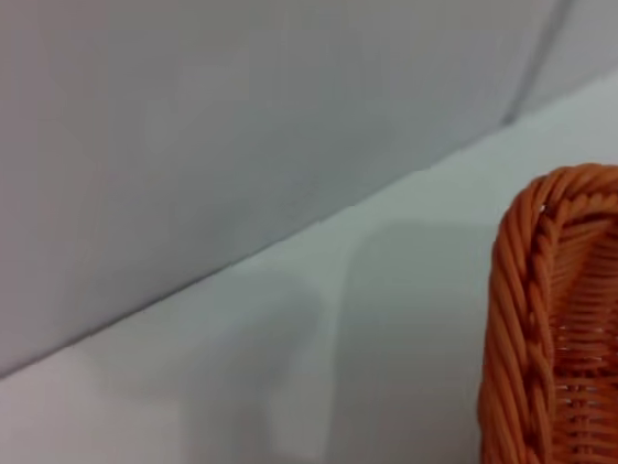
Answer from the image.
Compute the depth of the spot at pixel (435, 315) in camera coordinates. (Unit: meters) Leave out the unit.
0.31
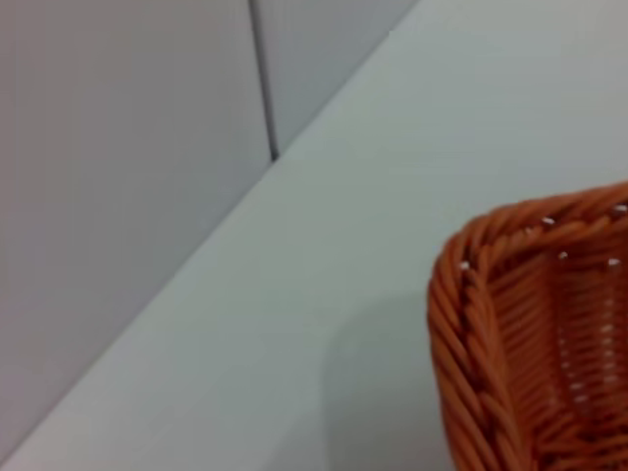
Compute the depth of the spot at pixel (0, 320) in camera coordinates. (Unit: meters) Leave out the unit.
0.26
